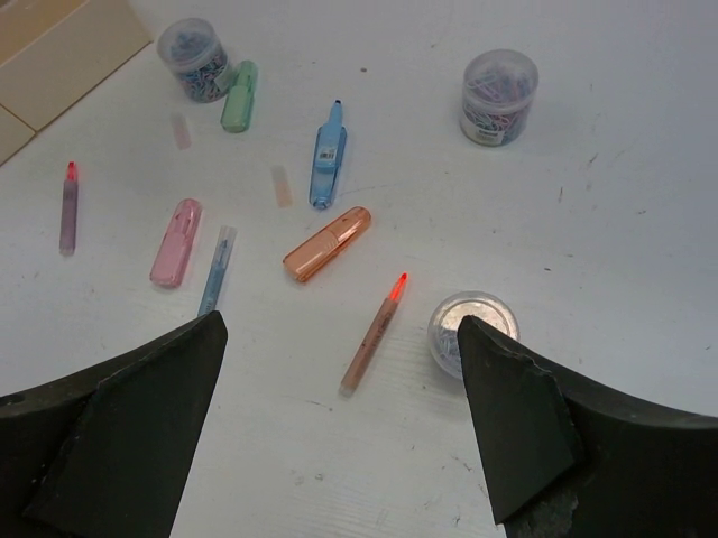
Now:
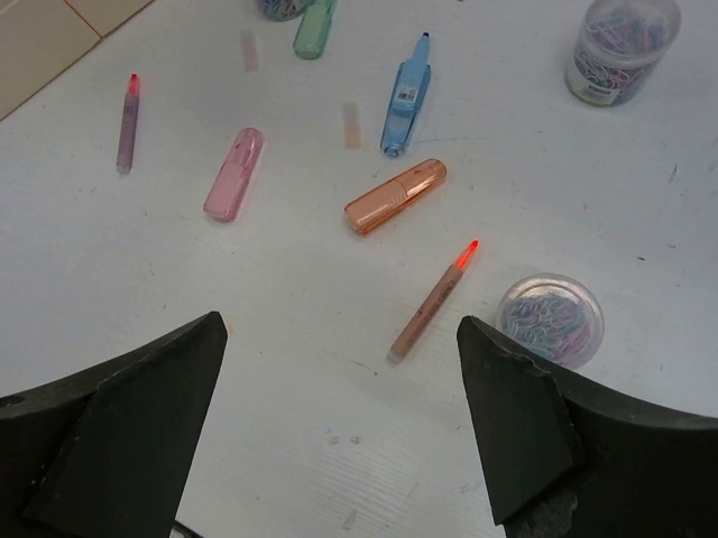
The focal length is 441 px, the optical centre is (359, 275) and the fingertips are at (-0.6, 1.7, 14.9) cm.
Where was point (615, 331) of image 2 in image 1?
[535, 335]
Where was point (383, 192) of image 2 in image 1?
[316, 241]
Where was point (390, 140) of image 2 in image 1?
[318, 195]
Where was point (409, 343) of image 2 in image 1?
[358, 376]
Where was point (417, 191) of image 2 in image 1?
[347, 236]
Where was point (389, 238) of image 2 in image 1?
[328, 282]
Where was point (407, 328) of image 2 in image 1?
[354, 362]
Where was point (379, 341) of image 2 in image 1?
[330, 378]
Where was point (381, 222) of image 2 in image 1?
[319, 268]
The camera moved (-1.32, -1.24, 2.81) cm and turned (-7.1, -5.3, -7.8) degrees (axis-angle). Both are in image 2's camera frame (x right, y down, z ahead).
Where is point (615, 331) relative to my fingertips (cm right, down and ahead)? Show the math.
Same point in image 1: (535, 335)
Lens distortion: small
Without the rotation = (535, 335) rotated by (7.1, 5.3, 7.8) degrees = (575, 308)
Disparity in x = 575 - 615 = -40 px
Pixels from centre = 575 - 359 = 216 px
Depth = (focal length * move right - pixels from centre * move ahead) / disparity = (441 * (-1.32) - 216 * 2.81) / (-40) = (-582.12 - 606.96) / (-40) = -1189.08 / (-40) = 29.7 cm
Right of the camera ≈ 17.4 cm
Down from the camera ≈ 3.8 cm
From the fingertips = (right, down, depth) - fingertips = (17.4, 3.8, 29.7) - (-0.6, 1.7, 14.9) = (18.0, 2.1, 14.8) cm
Is that point where the fingertips would close? no
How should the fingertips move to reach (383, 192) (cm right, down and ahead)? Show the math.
Same point in image 1: (316, 241)
Lens distortion: small
Without the rotation = (316, 241) rotated by (7.1, 5.3, 7.8) degrees = (365, 183)
Disparity in x = 365 - 383 = -18 px
Pixels from centre = 365 - 359 = 6 px
Depth = (focal length * move right - pixels from centre * move ahead) / disparity = (441 * (-1.32) - 6 * 2.81) / (-18) = (-582.12 - 16.86) / (-18) = -598.98 / (-18) = 33.3 cm
Right of the camera = (x - centre x) * depth / focal length = (383 - 359) * 33.3 / 441 = 1.8 cm
Down from the camera = (y - centre y) * depth / focal length = (192 - 275) * 33.3 / 441 = -6.3 cm
From the fingertips = (right, down, depth) - fingertips = (1.8, -6.3, 33.3) - (-0.6, 1.7, 14.9) = (2.4, -8.0, 18.4) cm
Is that point where the fingertips would close? no
